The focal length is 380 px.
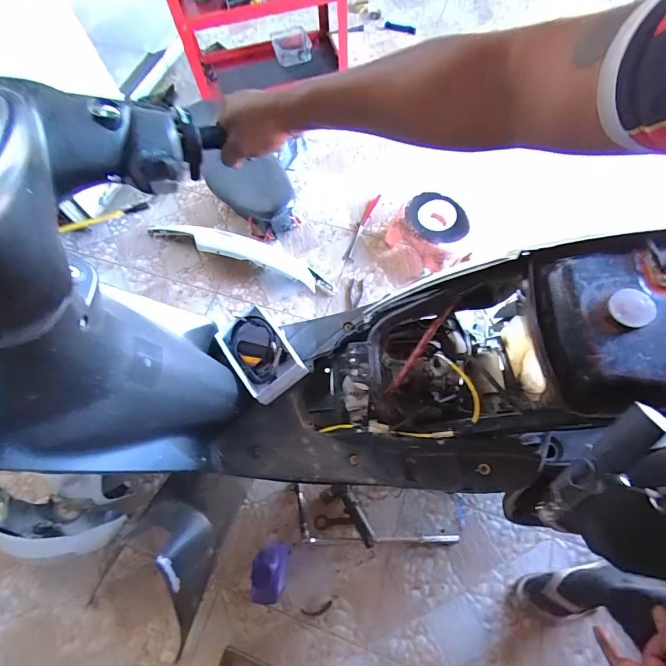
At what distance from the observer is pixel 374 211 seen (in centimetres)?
161.6

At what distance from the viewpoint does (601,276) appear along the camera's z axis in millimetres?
540

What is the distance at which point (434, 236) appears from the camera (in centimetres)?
131.7

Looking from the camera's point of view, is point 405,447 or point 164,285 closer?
point 405,447

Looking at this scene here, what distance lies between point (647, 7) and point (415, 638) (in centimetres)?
123.5

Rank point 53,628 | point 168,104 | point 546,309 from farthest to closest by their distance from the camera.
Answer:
point 168,104 > point 53,628 > point 546,309

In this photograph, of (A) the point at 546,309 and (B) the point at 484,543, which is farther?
(B) the point at 484,543

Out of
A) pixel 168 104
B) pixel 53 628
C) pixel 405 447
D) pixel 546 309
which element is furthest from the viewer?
pixel 168 104

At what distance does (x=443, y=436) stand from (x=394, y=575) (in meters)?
0.616

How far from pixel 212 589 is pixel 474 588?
27.86 inches

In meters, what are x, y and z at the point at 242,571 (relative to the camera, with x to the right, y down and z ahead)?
(-0.251, 0.660, 1.060)

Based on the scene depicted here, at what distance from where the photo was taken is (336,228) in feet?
5.075

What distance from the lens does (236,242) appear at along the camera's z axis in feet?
4.504

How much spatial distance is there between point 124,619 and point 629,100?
141.3 centimetres

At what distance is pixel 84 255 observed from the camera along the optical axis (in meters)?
1.486

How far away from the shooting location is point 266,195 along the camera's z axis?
1.516m

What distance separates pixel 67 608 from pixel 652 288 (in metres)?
1.498

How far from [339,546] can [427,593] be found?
25.9 cm

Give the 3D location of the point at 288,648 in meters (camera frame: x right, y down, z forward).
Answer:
(-0.113, 0.809, 0.984)

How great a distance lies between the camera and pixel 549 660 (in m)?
0.956

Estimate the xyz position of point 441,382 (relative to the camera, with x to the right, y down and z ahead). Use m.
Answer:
(0.211, 0.097, 0.745)

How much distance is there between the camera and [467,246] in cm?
130.1

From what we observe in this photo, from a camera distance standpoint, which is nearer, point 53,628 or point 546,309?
point 546,309
